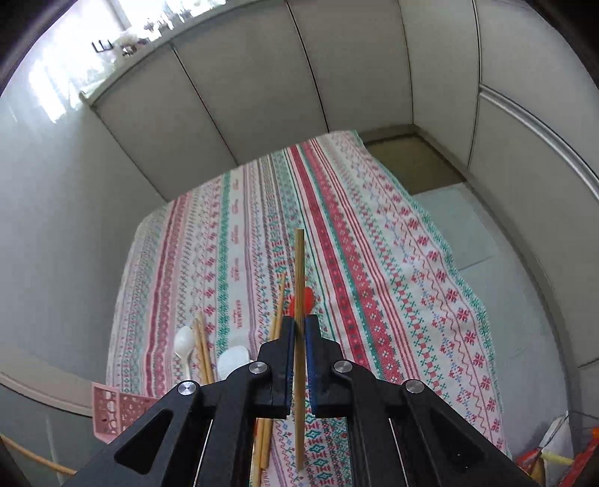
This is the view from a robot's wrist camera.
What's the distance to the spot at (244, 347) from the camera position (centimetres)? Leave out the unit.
26.2

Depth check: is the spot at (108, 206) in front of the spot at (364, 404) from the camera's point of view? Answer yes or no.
No.

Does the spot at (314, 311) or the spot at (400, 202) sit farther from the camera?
spot at (400, 202)

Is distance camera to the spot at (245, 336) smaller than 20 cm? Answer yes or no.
No.

